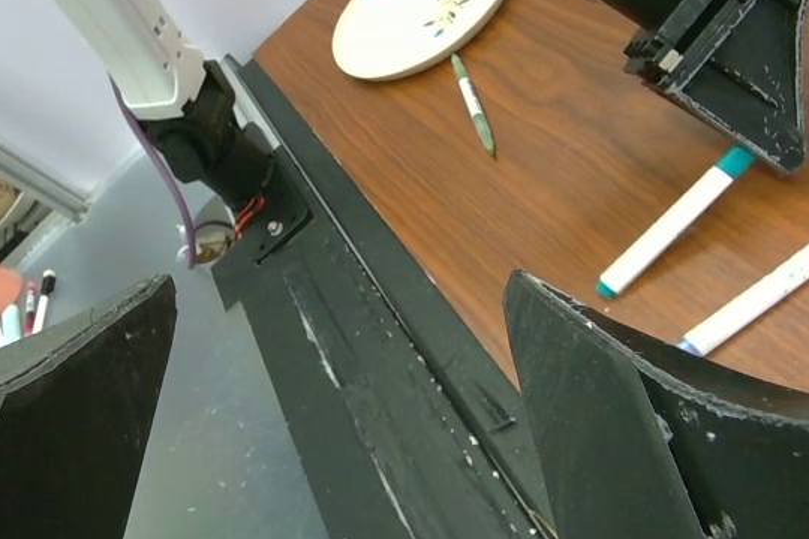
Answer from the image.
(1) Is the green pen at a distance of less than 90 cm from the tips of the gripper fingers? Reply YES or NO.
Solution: YES.
